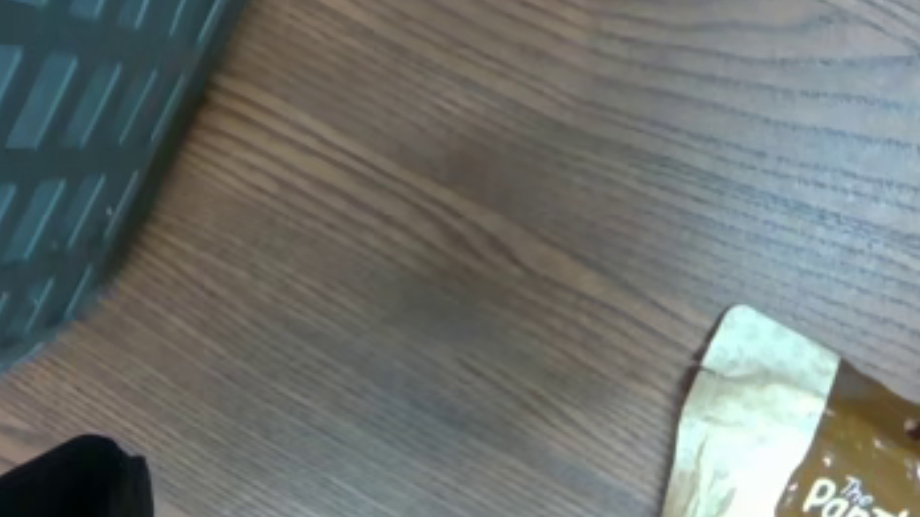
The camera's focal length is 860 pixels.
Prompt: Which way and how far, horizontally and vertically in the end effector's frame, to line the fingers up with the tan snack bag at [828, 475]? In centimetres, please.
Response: 9.6 cm to the right, 14.4 cm down.

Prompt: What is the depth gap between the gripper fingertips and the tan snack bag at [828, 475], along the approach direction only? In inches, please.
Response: 5.8 in.

